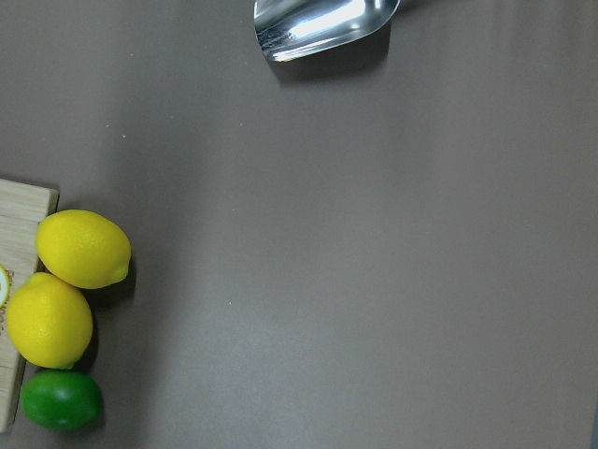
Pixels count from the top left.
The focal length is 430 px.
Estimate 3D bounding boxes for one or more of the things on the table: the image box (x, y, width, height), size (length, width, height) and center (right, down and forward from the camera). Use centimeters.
- yellow lemon: [6, 272, 87, 97], [7.7, 6.8, 5.9], [-22.3, 8.7, 40.4] cm
- yellow lemon: [36, 210, 95, 79], [8.1, 6.4, 5.8], [-19.4, 2.1, 40.6] cm
- green lime: [21, 369, 81, 61], [6.8, 4.8, 4.7], [-21.8, 16.0, 40.9] cm

